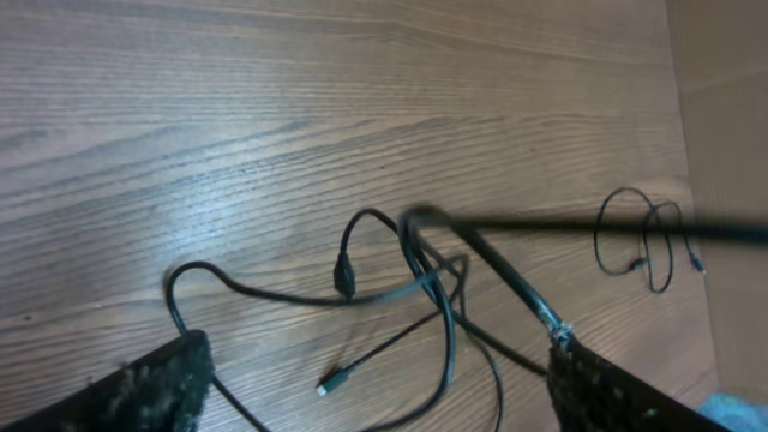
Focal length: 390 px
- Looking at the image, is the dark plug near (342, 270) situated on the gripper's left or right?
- Left
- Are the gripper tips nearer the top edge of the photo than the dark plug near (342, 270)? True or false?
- False
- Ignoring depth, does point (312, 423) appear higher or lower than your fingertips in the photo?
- Lower
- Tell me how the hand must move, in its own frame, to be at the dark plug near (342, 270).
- Left: 39 mm, down: 133 mm, forward: 233 mm
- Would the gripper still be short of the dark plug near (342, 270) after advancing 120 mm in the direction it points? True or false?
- True
